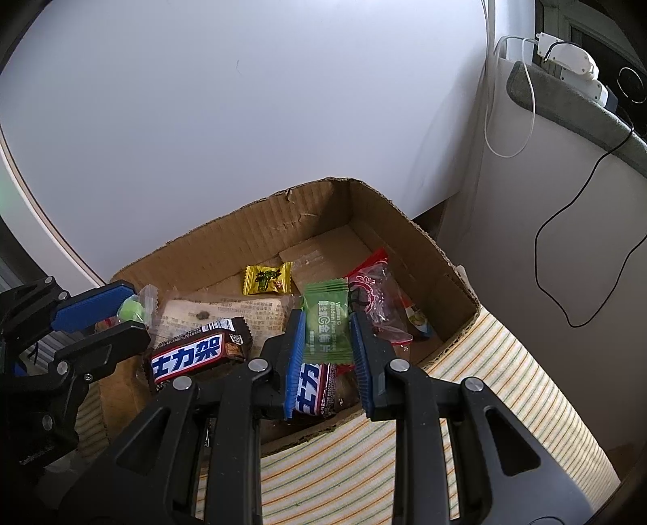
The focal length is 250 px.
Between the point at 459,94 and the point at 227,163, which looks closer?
the point at 227,163

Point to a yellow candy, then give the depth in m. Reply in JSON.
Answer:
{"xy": [267, 279], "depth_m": 0.211}

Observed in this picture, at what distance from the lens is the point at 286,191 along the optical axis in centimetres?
20.9

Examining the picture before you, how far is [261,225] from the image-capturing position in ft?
0.702

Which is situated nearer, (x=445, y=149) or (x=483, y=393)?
(x=483, y=393)

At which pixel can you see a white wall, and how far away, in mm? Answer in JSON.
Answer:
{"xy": [243, 121], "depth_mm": 180}

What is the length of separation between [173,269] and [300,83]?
0.201 m

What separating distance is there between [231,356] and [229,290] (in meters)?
0.101

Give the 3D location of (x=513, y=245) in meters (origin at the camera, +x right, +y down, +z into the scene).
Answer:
(0.370, -0.020, 0.387)

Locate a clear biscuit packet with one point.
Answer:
(230, 310)

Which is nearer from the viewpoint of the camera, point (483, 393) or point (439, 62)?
point (483, 393)

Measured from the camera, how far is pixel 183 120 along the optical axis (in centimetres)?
15.0

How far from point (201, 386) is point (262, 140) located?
7.91 inches

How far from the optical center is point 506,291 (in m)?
0.435

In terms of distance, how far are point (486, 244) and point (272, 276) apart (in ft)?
1.541

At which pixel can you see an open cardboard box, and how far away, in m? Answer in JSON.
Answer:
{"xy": [403, 226], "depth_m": 0.177}

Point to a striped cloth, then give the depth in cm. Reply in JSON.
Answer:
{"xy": [506, 363], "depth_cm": 14.9}

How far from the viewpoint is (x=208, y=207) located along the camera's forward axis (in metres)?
0.215

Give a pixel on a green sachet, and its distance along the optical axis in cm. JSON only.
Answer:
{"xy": [326, 322], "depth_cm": 12.2}

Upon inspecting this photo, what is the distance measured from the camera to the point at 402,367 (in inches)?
2.99

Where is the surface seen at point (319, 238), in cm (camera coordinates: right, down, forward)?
(-0.5, -1.7, 24.5)

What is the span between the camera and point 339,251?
233mm

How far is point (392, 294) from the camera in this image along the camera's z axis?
0.534ft
